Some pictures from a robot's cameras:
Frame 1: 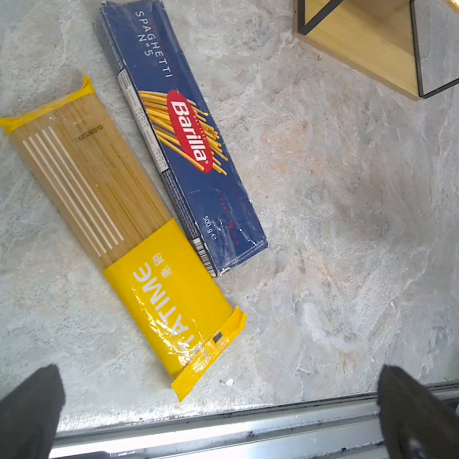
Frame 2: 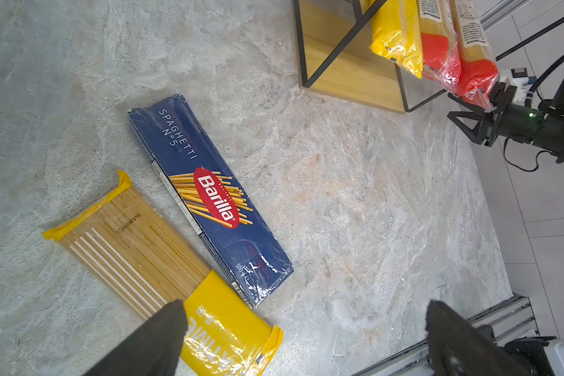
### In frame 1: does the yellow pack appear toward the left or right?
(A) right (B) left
(B) left

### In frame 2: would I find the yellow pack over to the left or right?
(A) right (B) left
(A) right

